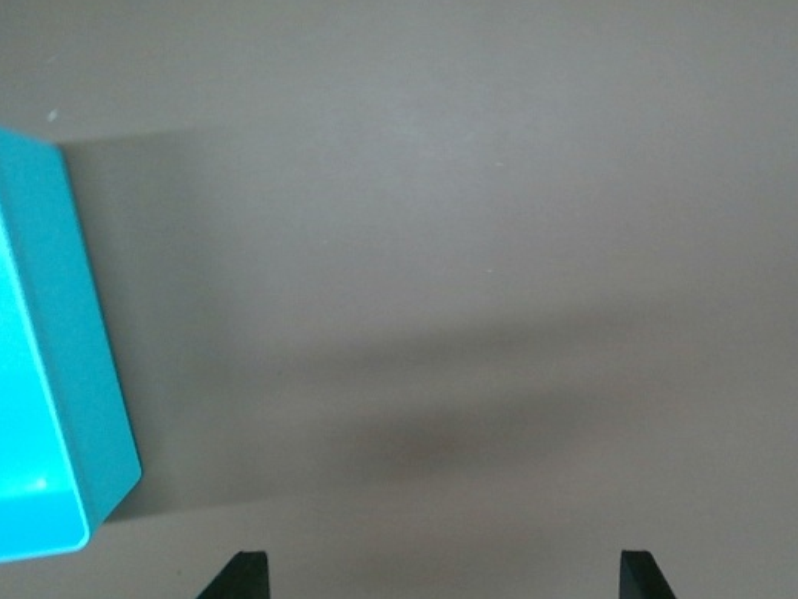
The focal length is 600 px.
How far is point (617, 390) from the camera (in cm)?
56.2
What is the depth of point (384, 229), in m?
0.519
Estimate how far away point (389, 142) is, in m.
0.504
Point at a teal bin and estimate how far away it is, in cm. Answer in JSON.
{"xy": [40, 452], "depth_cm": 54.1}
